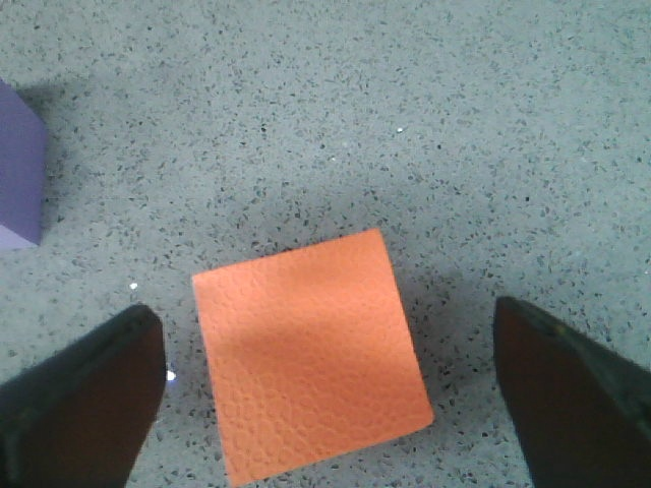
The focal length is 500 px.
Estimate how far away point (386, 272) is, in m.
0.150
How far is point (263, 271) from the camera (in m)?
0.150
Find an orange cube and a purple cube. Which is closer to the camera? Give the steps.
Orange cube: at (315, 373), depth ~ 14.0 cm
Purple cube: at (23, 136), depth ~ 21.0 cm
Compare the depths: 14.0 < 21.0
Closer to the camera: orange cube
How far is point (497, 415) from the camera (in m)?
0.195
